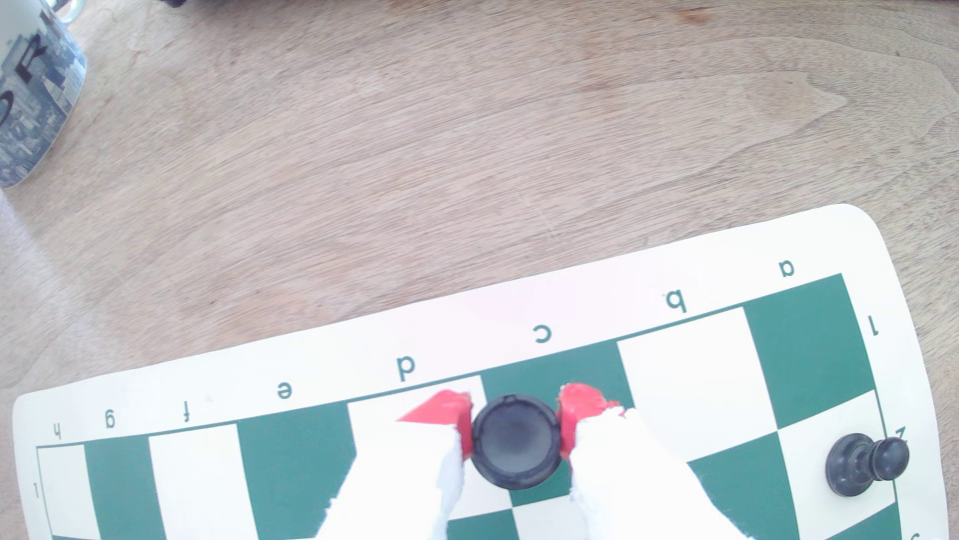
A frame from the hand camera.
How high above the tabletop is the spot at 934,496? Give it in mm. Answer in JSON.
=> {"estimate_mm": 0}
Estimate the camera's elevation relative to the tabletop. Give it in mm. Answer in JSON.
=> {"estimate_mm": 161}
